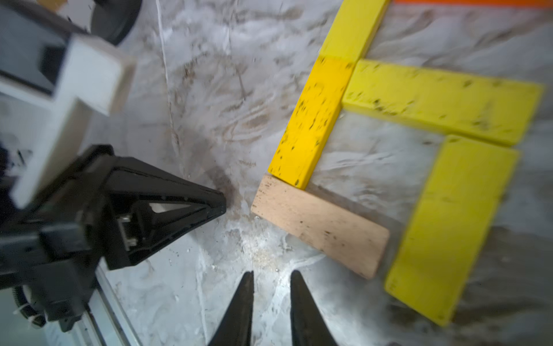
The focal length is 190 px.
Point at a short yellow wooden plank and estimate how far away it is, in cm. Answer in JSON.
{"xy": [312, 121], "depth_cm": 13.9}
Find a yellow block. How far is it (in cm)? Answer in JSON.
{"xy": [444, 237], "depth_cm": 10.2}
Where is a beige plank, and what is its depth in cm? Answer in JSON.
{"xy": [348, 237], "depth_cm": 12.0}
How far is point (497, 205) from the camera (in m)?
0.096
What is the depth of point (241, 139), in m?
0.180
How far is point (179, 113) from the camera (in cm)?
22.1
